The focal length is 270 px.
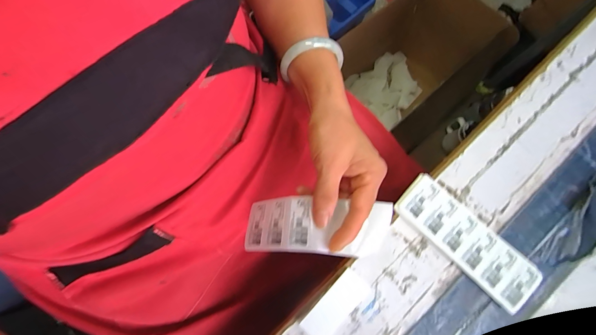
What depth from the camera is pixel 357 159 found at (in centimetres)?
23.9

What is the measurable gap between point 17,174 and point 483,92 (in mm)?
1141

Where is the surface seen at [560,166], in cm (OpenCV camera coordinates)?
(31.0, -0.2, 31.7)

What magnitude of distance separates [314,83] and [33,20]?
201 millimetres

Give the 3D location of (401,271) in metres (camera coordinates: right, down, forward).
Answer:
(0.114, 0.114, 0.296)

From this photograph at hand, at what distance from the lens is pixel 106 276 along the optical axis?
0.919ft

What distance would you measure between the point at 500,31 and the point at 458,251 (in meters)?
0.757

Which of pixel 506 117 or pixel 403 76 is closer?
pixel 506 117

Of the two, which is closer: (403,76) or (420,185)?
(420,185)

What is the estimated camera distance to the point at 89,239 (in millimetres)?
232

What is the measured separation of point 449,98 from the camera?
1.042 metres

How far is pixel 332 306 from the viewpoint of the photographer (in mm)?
284

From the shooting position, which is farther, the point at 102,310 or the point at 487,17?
the point at 487,17

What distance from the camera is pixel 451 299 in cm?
28.7

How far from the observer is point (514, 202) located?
1.029 feet

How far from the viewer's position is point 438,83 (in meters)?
1.048

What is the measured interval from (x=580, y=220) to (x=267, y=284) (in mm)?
367

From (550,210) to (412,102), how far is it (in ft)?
2.885

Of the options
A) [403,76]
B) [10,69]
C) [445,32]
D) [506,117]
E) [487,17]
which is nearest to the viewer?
[10,69]

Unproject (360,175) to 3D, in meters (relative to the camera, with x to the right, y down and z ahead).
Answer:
(0.057, 0.007, 0.245)

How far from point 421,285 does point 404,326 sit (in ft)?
0.152

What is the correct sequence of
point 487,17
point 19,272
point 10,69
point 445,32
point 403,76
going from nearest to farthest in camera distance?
point 10,69 → point 19,272 → point 487,17 → point 445,32 → point 403,76

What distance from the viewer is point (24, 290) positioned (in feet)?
0.910
